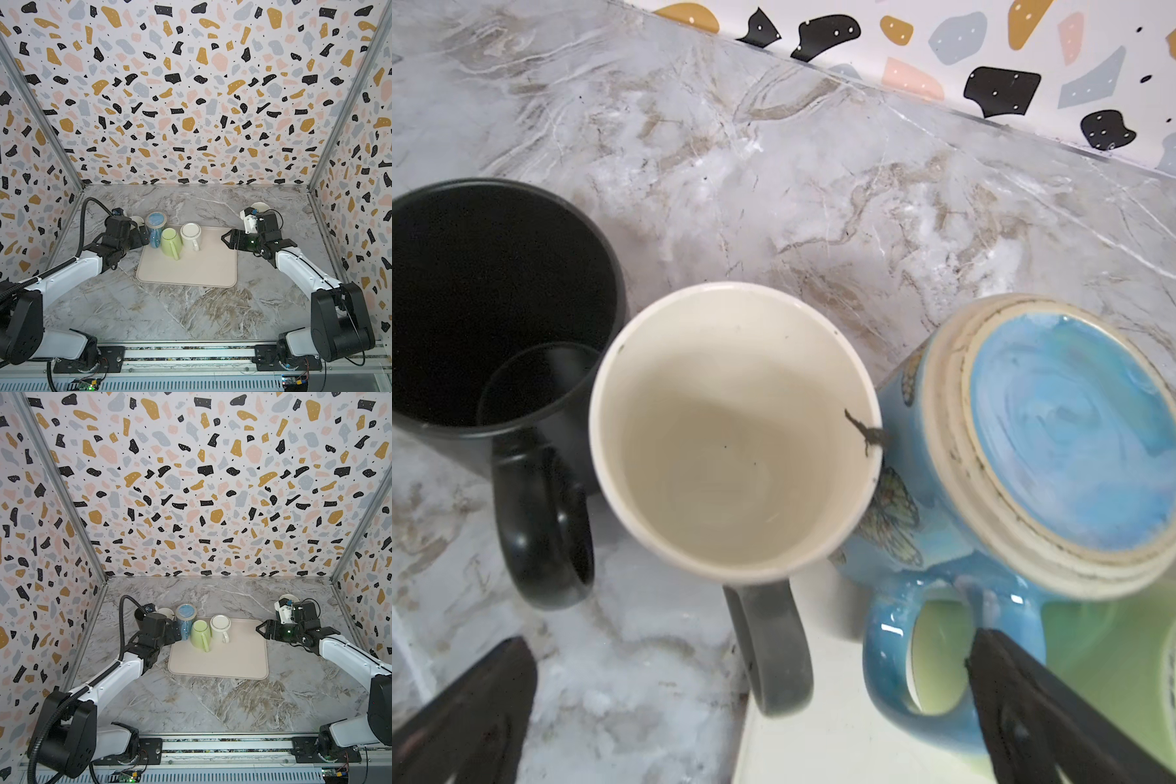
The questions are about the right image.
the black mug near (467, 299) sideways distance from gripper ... 4.2 inches left
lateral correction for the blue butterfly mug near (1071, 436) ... right
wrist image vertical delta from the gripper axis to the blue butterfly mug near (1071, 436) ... 1.2 inches up
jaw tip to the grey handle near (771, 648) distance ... 0.9 inches
